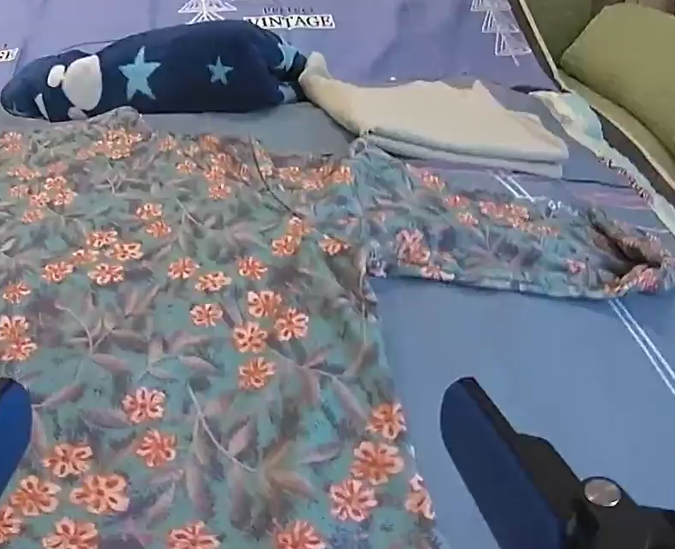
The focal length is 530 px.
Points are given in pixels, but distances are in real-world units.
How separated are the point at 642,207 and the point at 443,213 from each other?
327 millimetres

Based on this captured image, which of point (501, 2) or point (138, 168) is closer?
point (138, 168)

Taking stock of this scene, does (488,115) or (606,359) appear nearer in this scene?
(606,359)

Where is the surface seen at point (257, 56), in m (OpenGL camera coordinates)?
(-0.075, 0.217, -0.487)

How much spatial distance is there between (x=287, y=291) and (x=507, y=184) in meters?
0.25

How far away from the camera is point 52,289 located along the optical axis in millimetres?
267

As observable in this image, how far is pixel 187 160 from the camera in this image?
0.39 m

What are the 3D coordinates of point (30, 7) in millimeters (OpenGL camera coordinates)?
(-613, 552, -839)

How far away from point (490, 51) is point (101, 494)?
40.65 inches

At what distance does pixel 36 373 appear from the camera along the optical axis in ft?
0.71

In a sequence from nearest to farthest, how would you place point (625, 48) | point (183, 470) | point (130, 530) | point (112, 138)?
point (130, 530)
point (183, 470)
point (112, 138)
point (625, 48)

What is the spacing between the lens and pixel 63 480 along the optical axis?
7.04 inches

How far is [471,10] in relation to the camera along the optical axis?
0.99 m

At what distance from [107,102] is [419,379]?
46.3 centimetres

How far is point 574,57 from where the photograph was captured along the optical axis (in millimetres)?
1108

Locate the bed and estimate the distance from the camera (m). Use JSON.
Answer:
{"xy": [618, 376], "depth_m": 0.264}

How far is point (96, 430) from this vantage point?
7.94 inches

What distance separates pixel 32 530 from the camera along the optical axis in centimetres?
15.7
